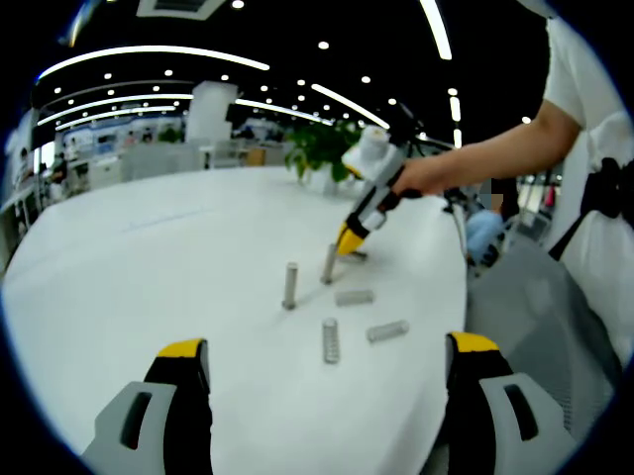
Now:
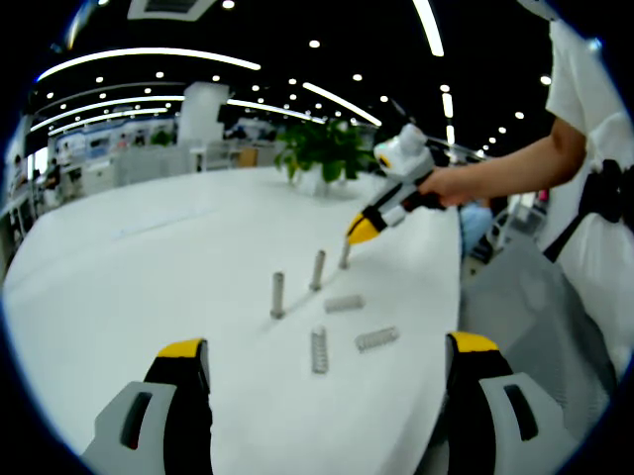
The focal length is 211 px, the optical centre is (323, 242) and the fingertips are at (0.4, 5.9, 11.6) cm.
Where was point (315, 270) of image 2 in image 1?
[327, 264]
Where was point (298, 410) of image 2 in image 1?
[309, 400]
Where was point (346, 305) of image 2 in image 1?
[357, 298]
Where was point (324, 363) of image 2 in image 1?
[335, 354]
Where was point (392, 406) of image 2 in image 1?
[402, 397]
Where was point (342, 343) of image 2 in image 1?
[353, 335]
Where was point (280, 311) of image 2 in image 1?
[292, 302]
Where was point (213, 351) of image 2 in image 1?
[214, 350]
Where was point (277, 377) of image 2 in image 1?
[288, 367]
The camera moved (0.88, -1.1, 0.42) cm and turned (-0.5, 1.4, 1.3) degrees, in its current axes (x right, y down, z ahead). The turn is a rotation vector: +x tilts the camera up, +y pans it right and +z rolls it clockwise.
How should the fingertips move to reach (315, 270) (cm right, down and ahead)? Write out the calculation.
Match in image 1: (327, 264)
Lens distortion: small
Without the rotation = (327, 264) rotated by (0.5, -1.4, -1.3) degrees = (322, 262)
Disparity in y = 262 - 270 = -8 px, too small to triangulate
Depth by eye ≈ 27.6 cm
Right of the camera = (x - centre x) · depth / focal length = (315 - 323) · 27.6 / 211 = -1.0 cm
Down from the camera = (y - centre y) · depth / focal length = (270 - 242) · 27.6 / 211 = 3.7 cm
Offset = (right, down, depth) - fingertips = (-1.0, 3.7, 27.6) - (0.4, 5.9, 11.6) = (-1.4, -2.2, 16.0) cm
Between the fingers? no
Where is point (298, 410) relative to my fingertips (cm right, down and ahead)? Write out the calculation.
Match in image 1: (309, 400)
Lens distortion: too large to triangulate
Depth by eye ≈ 13.3 cm
Right of the camera ≈ -2.1 cm
Down from the camera ≈ 13.9 cm
Offset = (right, down, depth) - fingertips = (-2.1, 13.9, 13.3) - (0.4, 5.9, 11.6) = (-2.5, 8.0, 1.7) cm
Between the fingers? no
